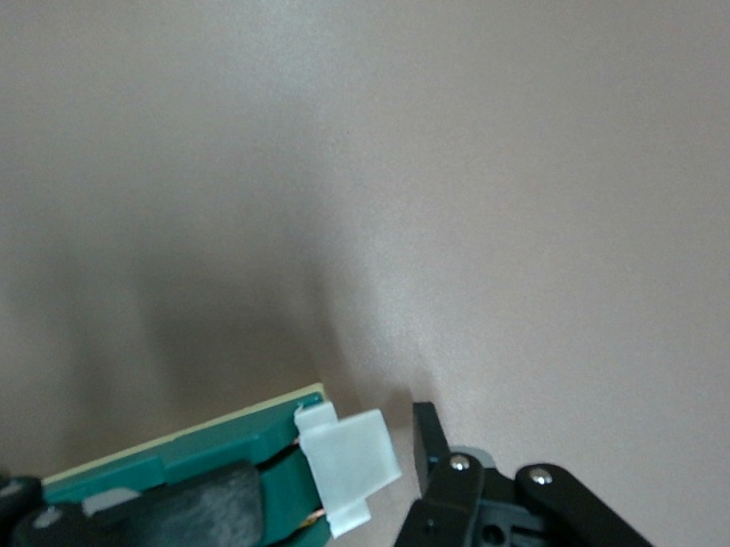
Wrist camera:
the point at [127, 462] observed depth = 0.141 m
the point at [97, 369] observed depth = 0.165 m
the point at [138, 66] observed depth = 0.177 m
the point at [34, 437] observed depth = 0.161 m
the point at [695, 19] observed depth = 0.204 m
the point at [348, 109] observed depth = 0.184 m
